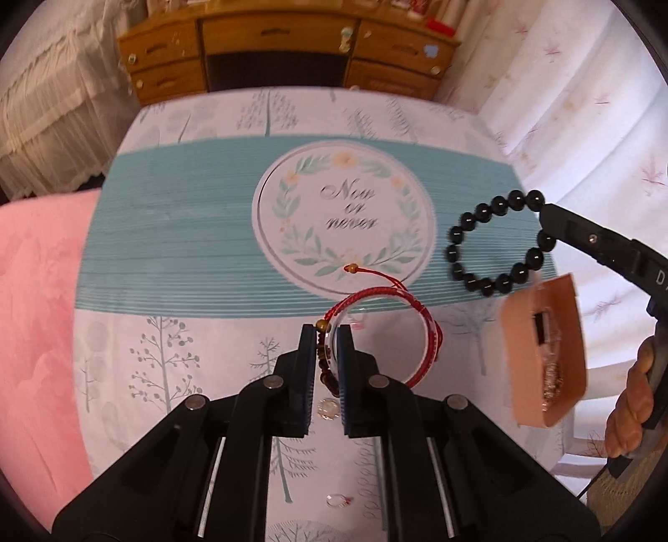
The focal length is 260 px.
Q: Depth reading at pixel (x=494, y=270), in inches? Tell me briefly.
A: Pixel (x=494, y=270) has a depth from the camera of 10.6 inches.
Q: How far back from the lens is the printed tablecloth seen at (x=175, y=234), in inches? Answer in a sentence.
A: Seen from the camera, the printed tablecloth seen at (x=175, y=234) lies at a depth of 9.2 inches.
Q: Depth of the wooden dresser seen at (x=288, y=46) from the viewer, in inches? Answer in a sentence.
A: Along the camera's viewing axis, the wooden dresser seen at (x=288, y=46) is 23.8 inches out.
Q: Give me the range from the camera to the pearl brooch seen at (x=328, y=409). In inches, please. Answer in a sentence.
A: The distance between the lens and the pearl brooch seen at (x=328, y=409) is 7.6 inches.
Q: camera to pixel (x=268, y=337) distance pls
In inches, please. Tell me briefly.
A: Pixel (x=268, y=337) appears at a camera distance of 8.3 inches.
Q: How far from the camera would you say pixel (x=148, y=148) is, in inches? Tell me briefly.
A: In camera coordinates, pixel (x=148, y=148) has a depth of 10.8 inches.
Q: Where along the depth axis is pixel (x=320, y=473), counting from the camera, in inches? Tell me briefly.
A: The distance from the camera to pixel (x=320, y=473) is 6.6 inches.
